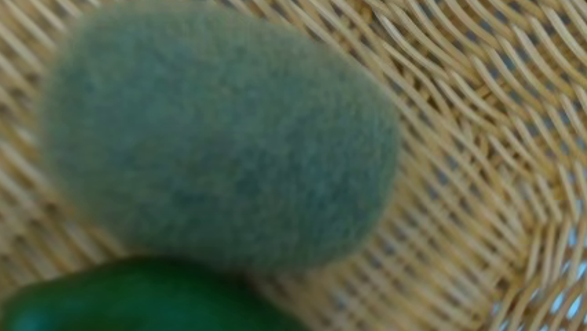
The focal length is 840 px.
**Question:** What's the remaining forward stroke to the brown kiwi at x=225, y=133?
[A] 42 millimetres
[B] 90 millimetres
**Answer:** [A] 42 millimetres

